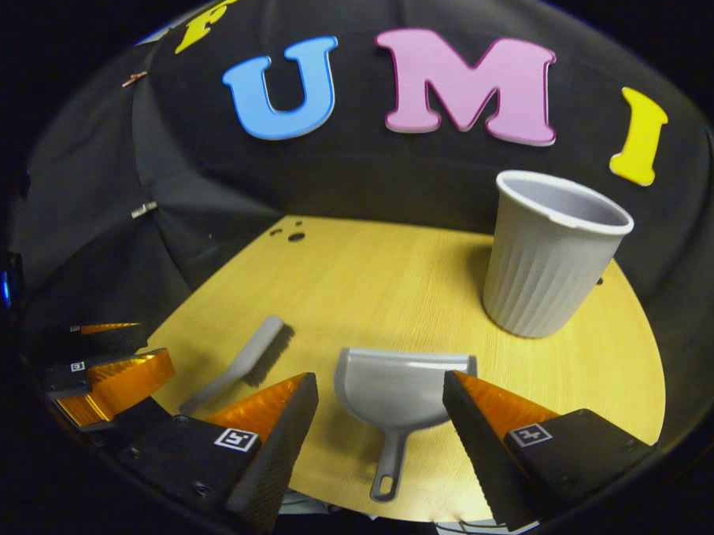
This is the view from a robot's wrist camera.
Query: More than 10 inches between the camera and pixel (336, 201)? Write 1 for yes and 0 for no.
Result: 1
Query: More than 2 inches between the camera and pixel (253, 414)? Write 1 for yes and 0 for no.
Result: 1
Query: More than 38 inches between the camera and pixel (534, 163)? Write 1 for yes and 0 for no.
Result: 0
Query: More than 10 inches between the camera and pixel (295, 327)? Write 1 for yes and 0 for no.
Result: 1
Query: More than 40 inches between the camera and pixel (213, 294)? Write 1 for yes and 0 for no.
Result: 0
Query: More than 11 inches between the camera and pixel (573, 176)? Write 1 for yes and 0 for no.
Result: 1
